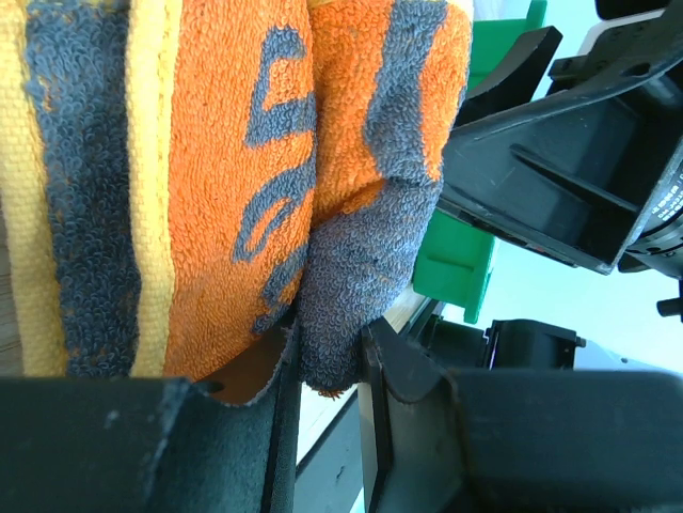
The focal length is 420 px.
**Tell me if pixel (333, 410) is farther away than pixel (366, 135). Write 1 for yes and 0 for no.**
1

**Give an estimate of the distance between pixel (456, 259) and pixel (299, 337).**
25.6 centimetres

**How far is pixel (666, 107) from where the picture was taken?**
14.1 centimetres

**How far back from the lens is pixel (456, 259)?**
34.8 centimetres

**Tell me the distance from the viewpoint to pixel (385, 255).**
11.8 centimetres

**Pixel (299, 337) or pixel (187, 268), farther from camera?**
pixel (299, 337)

